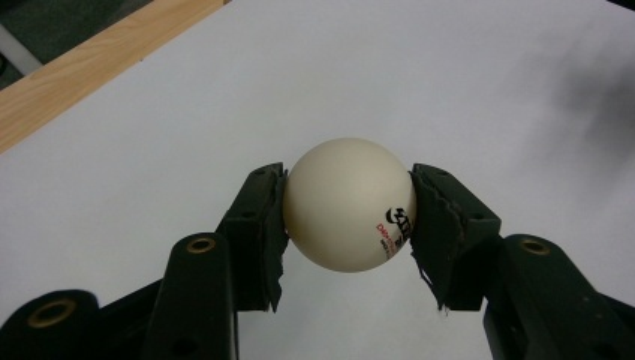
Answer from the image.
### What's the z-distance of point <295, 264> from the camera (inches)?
Its depth is about 9.2 inches.

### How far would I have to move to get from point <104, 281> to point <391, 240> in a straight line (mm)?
Roughly 225 millimetres.

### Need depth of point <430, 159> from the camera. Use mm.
Maybe 277 millimetres.

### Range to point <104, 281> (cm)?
I'd estimate 22.5 centimetres.

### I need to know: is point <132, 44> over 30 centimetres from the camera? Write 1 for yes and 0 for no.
1

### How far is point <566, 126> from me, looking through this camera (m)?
The depth is 0.296 metres.

